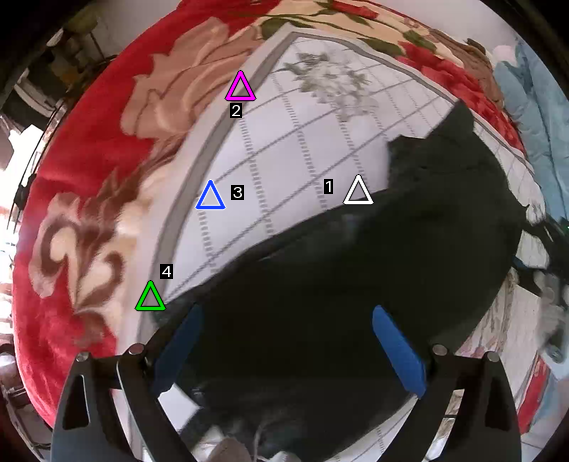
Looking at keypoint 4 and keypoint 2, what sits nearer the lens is keypoint 4.
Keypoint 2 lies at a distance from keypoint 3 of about 161 millimeters.
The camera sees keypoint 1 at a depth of 209 millimeters.
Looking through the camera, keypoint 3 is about 193 millimeters away.
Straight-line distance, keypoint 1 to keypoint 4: 230 millimeters.
